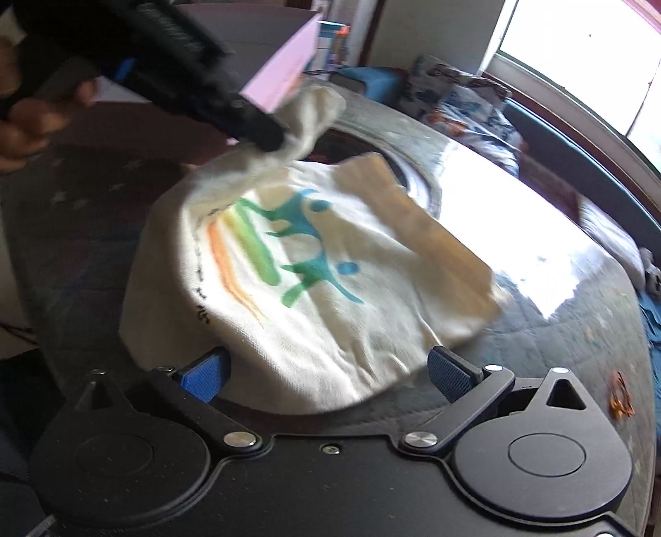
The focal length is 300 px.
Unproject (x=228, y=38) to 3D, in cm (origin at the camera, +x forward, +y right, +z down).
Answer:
(38.9, -17.4, -39.6)

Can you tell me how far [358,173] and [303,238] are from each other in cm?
11.3

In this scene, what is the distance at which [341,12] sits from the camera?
279.9cm

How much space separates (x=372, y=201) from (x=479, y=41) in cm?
198.7

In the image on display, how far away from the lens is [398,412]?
0.567 feet

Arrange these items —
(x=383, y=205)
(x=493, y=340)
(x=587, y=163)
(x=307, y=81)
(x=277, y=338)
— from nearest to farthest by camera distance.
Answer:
(x=277, y=338), (x=493, y=340), (x=383, y=205), (x=307, y=81), (x=587, y=163)

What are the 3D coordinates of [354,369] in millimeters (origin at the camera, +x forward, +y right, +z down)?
(169, 13, 54)

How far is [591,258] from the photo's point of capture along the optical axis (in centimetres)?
40.2

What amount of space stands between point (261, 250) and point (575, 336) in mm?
331

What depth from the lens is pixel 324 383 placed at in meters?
0.153

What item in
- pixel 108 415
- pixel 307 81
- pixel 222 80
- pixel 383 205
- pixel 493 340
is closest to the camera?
pixel 108 415

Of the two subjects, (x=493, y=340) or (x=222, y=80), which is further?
(x=493, y=340)

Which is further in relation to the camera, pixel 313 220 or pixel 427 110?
pixel 427 110

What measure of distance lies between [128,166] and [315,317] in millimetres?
273

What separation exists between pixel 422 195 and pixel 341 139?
14.5cm

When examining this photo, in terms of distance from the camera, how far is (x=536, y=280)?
0.990ft

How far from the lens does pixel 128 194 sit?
24.7cm

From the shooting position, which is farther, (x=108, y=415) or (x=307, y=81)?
(x=307, y=81)

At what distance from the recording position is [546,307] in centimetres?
27.5

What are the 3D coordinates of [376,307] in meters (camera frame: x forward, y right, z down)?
(0.202, 0.029, 0.022)

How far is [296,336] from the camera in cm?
16.6

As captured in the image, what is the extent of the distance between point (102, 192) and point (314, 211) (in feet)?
0.714

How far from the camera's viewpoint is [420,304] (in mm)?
213
